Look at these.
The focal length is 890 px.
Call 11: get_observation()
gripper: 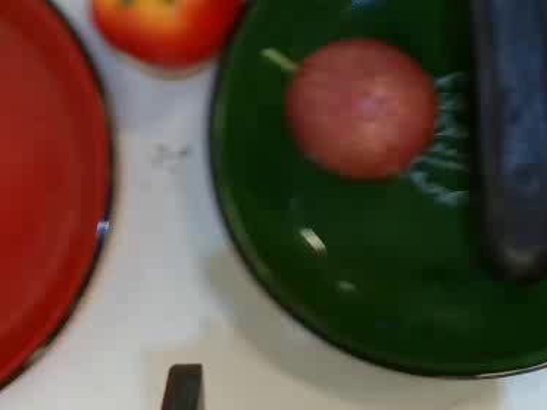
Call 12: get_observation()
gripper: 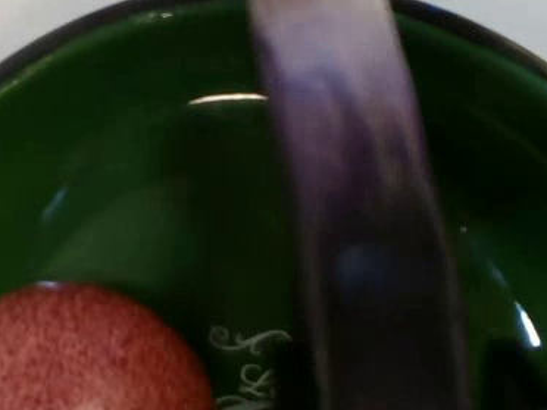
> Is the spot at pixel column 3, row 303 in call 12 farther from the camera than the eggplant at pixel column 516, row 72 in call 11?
No
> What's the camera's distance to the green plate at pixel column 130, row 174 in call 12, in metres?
0.238
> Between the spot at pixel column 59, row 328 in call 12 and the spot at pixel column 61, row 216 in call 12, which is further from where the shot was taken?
spot at pixel column 61, row 216 in call 12
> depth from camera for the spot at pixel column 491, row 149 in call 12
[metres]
0.220
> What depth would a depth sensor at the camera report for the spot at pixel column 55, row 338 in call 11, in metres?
0.431
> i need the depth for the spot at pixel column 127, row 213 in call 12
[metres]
0.239
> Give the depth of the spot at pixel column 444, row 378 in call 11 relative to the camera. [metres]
0.405
